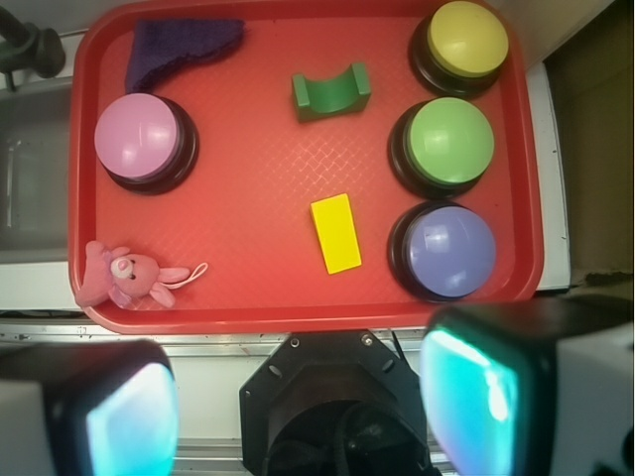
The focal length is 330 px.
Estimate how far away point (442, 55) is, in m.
0.26
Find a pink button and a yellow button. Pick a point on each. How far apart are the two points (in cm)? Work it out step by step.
Pink button: pixel (137, 129), depth ≈ 25.8 cm
Yellow button: pixel (468, 42), depth ≈ 26.2 cm
Difference across the image ≈ 28.5 cm
Depth difference = 26.2 − 25.8 = 0.4 cm
Straight-line distance = √(difference across the image² + depth difference²) = √(28.5² + 0.4²) = 28.5 cm
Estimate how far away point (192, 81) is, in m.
0.30
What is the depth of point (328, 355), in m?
0.27
